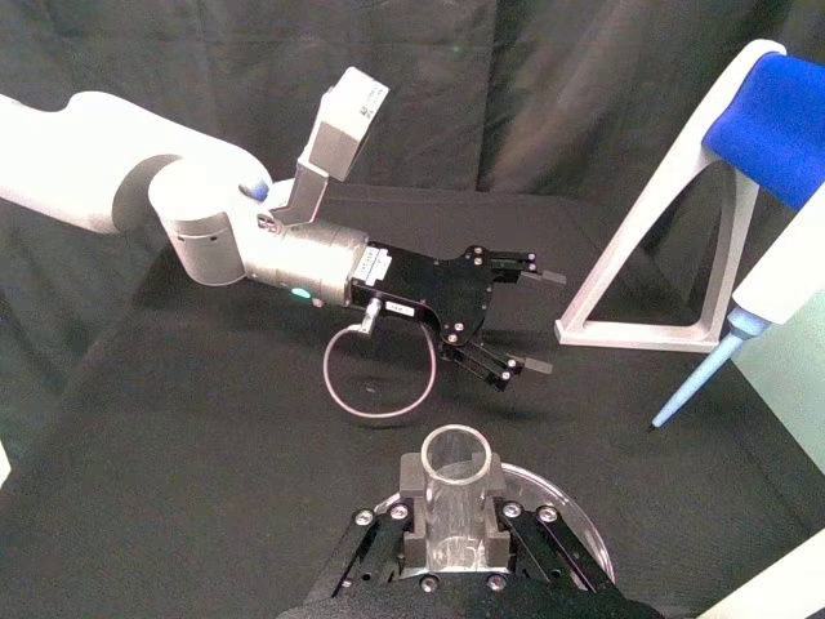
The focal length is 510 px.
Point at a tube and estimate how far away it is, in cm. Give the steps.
Position in the image: (456, 457)
Edges: (426, 497), (485, 497)
Apparent size = 485 - 426 = 59 px
Actual size ~ 1.7 cm
Depth = focal length * actual size / apparent size = 510 * 1.7 / 59 = 14.7 cm
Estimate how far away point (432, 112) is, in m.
0.721
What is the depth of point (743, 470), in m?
0.402
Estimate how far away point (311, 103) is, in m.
0.715
